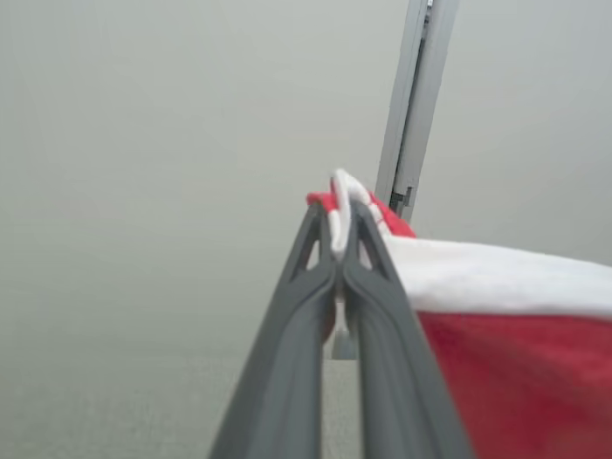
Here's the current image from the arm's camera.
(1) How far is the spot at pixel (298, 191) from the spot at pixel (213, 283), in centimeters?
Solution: ~20.4 cm
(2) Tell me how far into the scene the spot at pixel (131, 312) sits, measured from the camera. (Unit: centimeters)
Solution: ~72.3 cm
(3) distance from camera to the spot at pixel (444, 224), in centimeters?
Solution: ~74.3 cm
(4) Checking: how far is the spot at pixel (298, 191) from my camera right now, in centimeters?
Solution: ~68.4 cm
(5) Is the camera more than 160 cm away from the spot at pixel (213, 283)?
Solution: No
